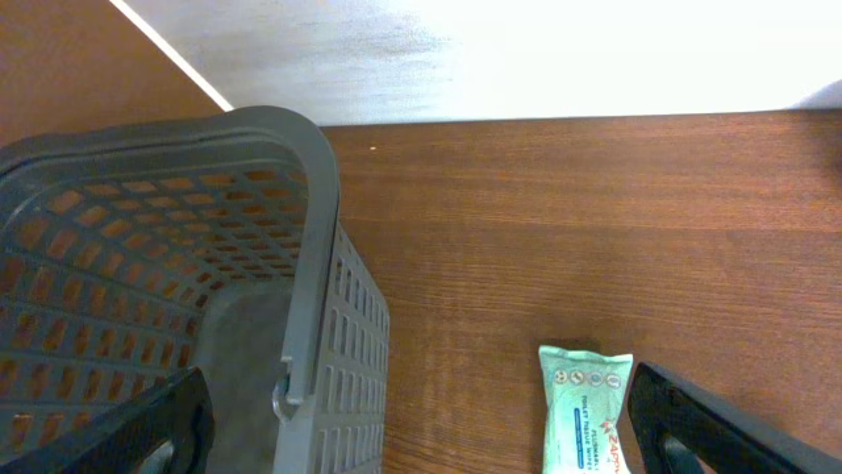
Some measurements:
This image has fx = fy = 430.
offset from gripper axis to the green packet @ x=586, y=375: Right by 15.2 cm, down by 21.7 cm.
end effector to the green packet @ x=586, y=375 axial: 22.9 cm.
